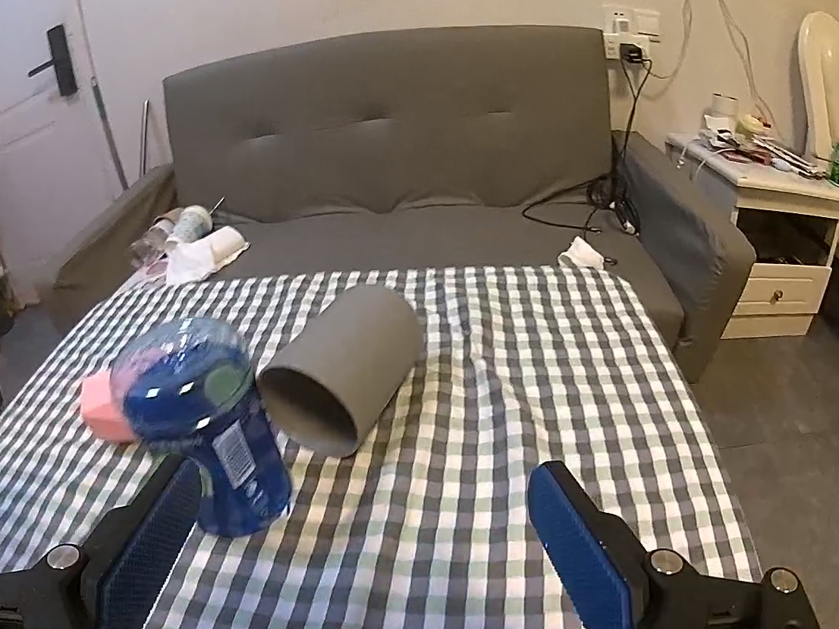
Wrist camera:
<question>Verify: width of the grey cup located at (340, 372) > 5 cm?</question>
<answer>Yes</answer>
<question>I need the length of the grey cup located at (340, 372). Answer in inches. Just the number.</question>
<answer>4.6</answer>
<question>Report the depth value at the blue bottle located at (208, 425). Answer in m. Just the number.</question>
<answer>0.194</answer>
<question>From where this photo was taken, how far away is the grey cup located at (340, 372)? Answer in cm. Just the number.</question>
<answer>25.0</answer>
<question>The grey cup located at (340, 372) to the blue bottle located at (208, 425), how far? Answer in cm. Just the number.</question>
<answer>8.1</answer>
